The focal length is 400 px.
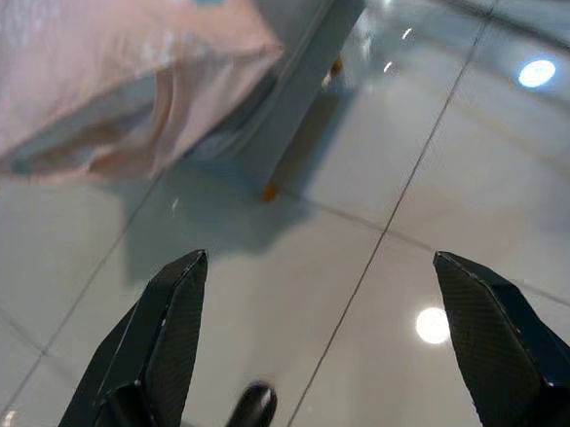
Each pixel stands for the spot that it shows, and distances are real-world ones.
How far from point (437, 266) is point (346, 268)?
72.0 cm

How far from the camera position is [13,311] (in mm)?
1038

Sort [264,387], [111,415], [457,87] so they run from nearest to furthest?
[111,415] < [264,387] < [457,87]

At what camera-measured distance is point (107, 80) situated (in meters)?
0.471

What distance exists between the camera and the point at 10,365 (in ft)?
3.200

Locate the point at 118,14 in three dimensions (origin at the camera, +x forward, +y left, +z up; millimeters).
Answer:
(464, 197, 236)

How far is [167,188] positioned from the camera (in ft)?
3.446

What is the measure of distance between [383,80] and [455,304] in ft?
3.226

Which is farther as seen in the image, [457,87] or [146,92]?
[457,87]

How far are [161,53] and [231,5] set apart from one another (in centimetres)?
10.5

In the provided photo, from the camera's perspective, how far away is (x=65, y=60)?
476 millimetres

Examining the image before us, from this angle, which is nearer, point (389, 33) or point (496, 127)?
point (496, 127)

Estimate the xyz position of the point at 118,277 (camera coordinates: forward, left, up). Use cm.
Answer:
(98.3, 41.5, -15.9)

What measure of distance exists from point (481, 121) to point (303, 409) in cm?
72.2

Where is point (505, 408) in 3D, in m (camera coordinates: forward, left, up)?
(0.077, -0.043, -0.038)

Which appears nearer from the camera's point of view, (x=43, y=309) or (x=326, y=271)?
(x=326, y=271)

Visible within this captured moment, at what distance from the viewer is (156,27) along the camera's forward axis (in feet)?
1.506

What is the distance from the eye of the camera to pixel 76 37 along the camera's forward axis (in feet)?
1.557

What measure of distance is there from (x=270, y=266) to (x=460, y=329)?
2.579ft

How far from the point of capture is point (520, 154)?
840 millimetres

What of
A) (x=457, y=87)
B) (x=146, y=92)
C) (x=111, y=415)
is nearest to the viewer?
(x=111, y=415)

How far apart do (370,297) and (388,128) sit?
40.3 centimetres

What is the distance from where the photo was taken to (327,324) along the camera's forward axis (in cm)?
78.7
